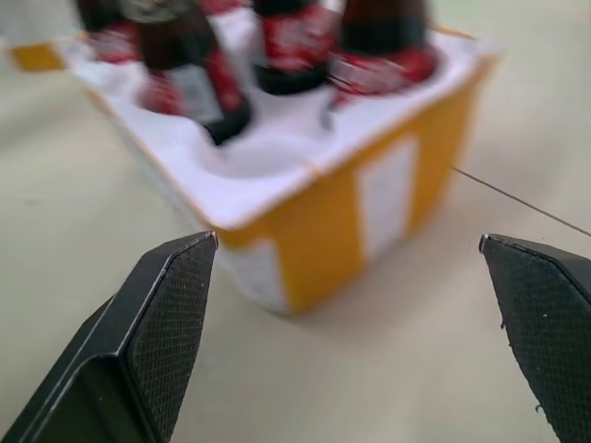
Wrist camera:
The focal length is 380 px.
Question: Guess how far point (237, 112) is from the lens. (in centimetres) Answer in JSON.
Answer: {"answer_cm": 23}

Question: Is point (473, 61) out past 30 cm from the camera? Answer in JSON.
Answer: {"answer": false}

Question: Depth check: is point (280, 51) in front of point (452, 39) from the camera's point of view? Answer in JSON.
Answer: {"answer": false}

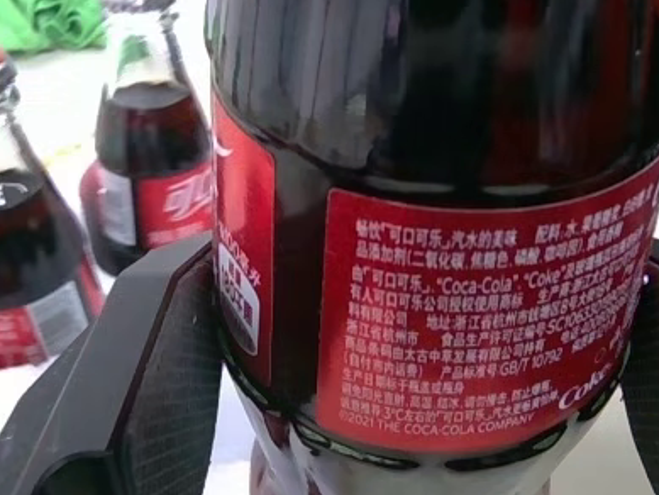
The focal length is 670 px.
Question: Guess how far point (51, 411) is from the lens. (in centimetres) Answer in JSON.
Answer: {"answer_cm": 6}

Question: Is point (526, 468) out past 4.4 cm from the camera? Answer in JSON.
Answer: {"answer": true}

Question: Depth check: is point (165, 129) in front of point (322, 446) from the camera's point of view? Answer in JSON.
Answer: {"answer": false}

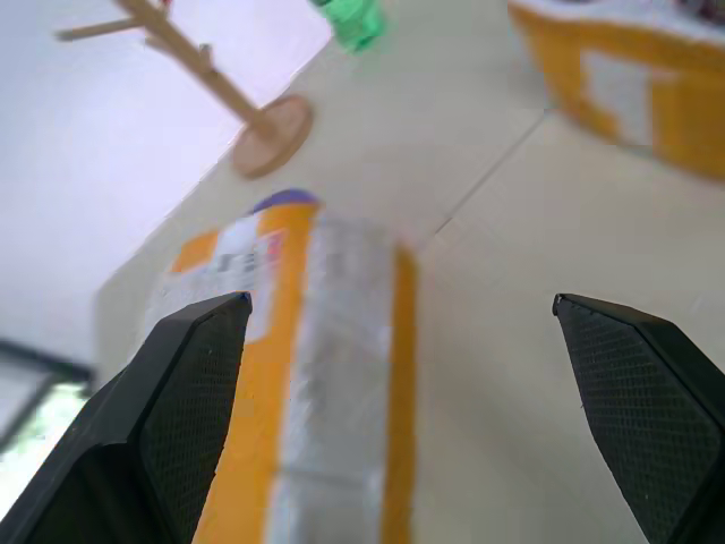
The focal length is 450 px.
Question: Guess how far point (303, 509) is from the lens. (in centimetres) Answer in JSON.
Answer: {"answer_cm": 19}

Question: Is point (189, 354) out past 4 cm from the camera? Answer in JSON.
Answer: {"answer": true}

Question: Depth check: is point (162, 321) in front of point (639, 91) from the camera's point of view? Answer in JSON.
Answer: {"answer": true}

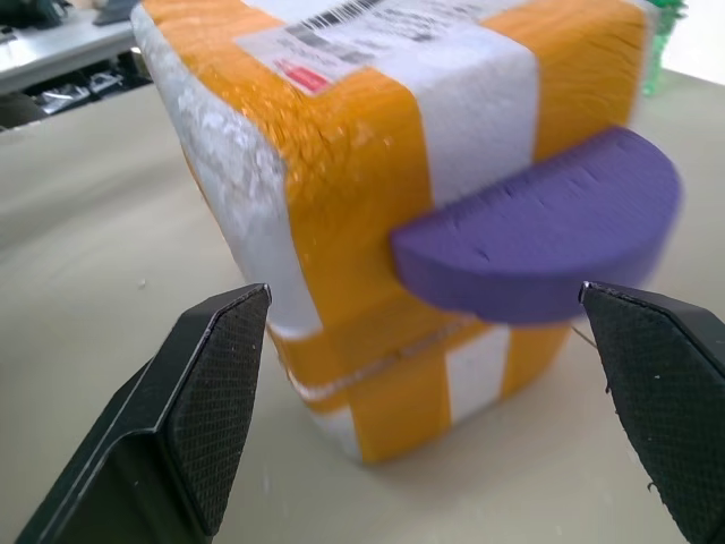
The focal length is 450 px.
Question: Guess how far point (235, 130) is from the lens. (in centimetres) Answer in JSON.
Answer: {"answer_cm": 11}

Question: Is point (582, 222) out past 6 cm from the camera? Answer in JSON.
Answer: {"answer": true}

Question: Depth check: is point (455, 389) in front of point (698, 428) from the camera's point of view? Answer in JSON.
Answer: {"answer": false}

